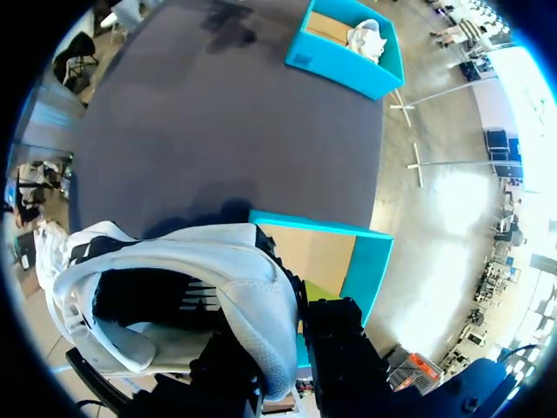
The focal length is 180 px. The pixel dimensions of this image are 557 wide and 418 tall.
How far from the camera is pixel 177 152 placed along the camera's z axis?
0.35 metres

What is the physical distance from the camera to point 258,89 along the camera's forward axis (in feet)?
1.22

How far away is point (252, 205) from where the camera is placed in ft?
1.34

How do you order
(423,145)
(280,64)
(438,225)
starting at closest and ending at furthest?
(280,64) → (423,145) → (438,225)

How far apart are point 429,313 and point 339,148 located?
345.6 cm

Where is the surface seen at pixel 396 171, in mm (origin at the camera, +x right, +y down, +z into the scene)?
(996, -406, 1492)

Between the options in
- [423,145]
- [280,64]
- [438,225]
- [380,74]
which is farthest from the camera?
[438,225]

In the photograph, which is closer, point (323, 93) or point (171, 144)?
point (171, 144)

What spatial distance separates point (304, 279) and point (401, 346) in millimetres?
3264

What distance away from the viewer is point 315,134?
1.399ft

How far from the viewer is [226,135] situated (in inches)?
14.65

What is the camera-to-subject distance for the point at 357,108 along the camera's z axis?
1.471 feet

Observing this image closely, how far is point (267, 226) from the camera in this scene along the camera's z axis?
421mm

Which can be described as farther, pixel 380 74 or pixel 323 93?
pixel 323 93

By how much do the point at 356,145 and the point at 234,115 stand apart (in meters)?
0.33

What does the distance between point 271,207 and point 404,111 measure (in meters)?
1.93

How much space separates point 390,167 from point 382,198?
0.30 meters

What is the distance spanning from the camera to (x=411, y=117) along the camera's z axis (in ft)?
4.89

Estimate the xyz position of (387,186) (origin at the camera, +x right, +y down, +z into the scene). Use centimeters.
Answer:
(87.6, -24.7, 148.2)

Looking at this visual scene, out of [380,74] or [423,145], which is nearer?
[380,74]

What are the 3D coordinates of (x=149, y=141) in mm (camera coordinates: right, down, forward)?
(-342, -176, 319)

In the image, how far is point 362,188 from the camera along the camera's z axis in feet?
1.58

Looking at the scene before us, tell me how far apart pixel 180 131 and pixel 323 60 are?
15.34 inches
